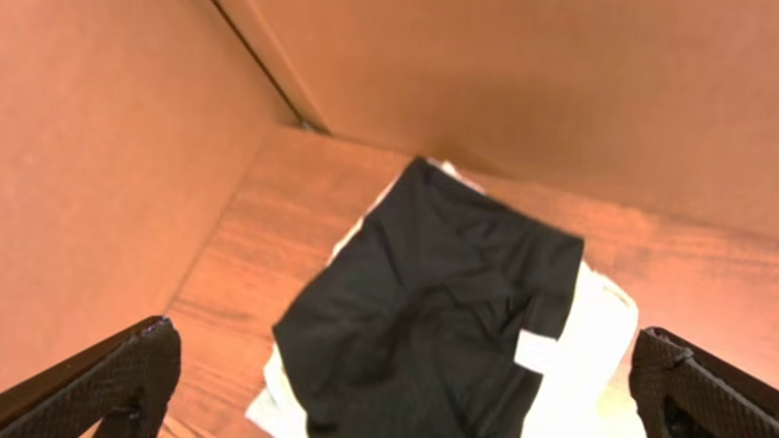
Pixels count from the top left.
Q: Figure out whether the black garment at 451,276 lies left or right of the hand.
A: To center on the black garment at 451,276, the arm must translate right.
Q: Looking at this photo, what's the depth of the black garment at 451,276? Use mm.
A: The estimated depth of the black garment at 451,276 from the camera is 428 mm.
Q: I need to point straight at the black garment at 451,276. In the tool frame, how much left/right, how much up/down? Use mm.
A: To center the black garment at 451,276 on the tool axis, the gripper moves 39 mm right and 197 mm down.
